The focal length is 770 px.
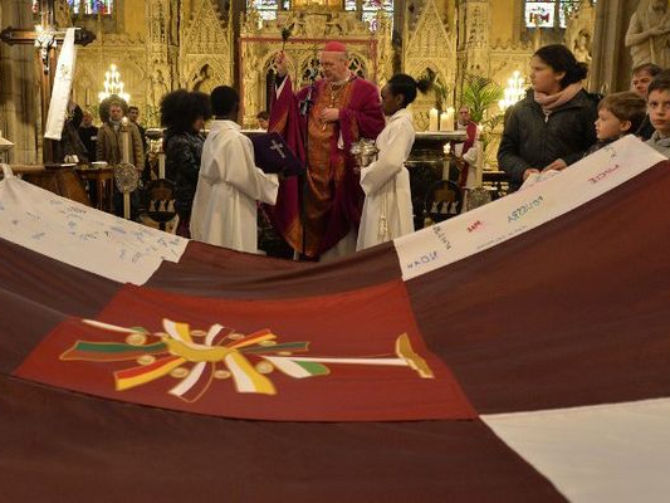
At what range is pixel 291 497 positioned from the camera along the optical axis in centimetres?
113

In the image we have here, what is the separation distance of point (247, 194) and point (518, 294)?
278cm

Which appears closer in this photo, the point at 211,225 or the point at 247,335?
the point at 247,335

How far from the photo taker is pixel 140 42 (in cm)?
1607

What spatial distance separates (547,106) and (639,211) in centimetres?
143

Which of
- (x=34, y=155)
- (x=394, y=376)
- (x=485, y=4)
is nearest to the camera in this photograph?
(x=394, y=376)

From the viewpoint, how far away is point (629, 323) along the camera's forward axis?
1.92 m

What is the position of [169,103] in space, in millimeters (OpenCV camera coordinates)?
(-1073, -955, 4949)

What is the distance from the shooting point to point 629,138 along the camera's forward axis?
2.67 m

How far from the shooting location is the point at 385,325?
7.58ft

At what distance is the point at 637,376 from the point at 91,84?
15530 millimetres

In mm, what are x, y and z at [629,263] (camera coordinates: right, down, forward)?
(826, 34, 2176)

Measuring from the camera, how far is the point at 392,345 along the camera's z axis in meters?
2.09

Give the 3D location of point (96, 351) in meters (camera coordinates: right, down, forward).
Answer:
(-0.57, 0.24, 1.82)

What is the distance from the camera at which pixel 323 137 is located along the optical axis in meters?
5.44

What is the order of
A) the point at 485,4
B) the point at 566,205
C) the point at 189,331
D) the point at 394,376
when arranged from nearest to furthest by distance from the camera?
the point at 394,376 → the point at 189,331 → the point at 566,205 → the point at 485,4

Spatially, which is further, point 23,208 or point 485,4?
point 485,4

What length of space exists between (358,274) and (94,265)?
38.5 inches

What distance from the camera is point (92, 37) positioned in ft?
22.7

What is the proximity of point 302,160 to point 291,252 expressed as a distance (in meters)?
0.95

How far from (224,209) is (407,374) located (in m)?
3.13

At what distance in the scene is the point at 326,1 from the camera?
51.6ft
